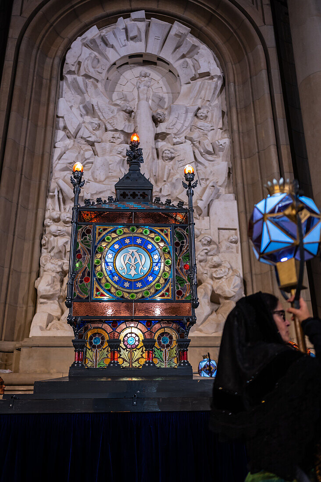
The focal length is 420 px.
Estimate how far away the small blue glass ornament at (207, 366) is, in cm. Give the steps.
Opposite edges: (208, 352), (208, 377)
Physical size ≈ 27.8 cm
Size in the image = 377 - 352 = 25 px
Distance = focal length × physical size / size in the image = 420 × 27.8 / 25 = 467.0 cm
